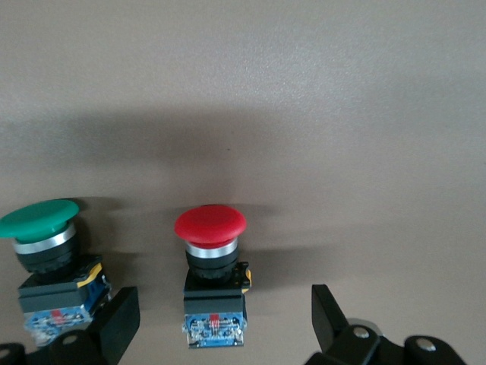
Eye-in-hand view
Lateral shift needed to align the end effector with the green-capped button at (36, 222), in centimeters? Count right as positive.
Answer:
-9.9
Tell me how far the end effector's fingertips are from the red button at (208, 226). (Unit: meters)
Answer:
0.038
